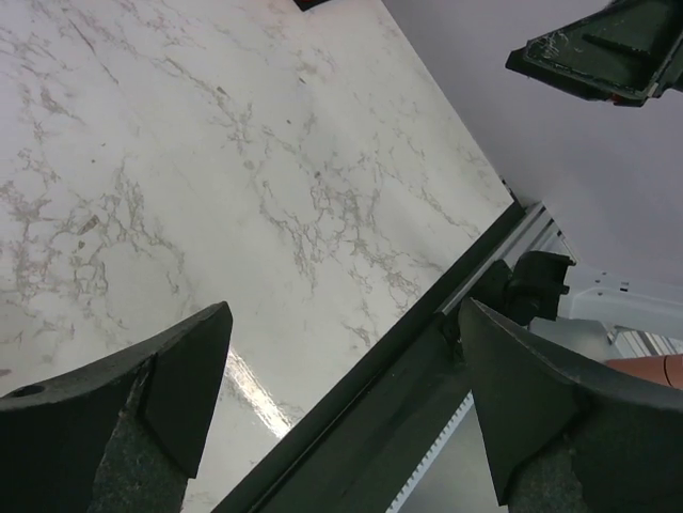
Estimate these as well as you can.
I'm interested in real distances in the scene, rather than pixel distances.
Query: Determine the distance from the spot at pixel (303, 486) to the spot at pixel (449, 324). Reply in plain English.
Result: The direct distance between the spot at pixel (303, 486) and the spot at pixel (449, 324) works out to 29.6 cm.
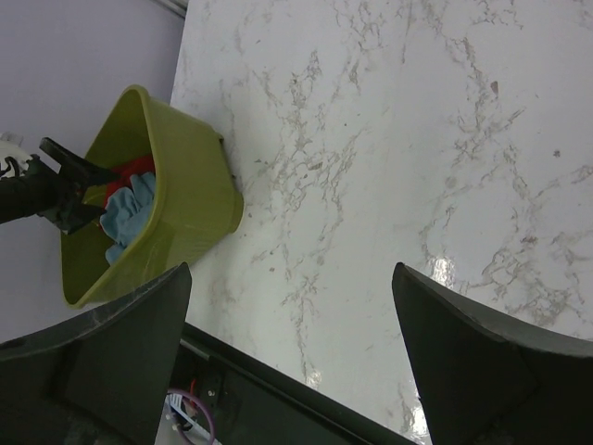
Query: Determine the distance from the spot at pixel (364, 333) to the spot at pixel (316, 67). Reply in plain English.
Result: The direct distance between the spot at pixel (364, 333) and the spot at pixel (316, 67) works out to 38.8 cm.
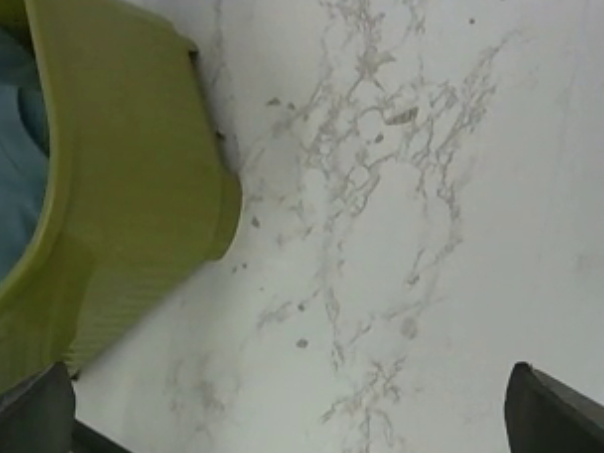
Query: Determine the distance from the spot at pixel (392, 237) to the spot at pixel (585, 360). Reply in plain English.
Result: The direct distance between the spot at pixel (392, 237) and the spot at pixel (585, 360) works out to 14.7 cm.
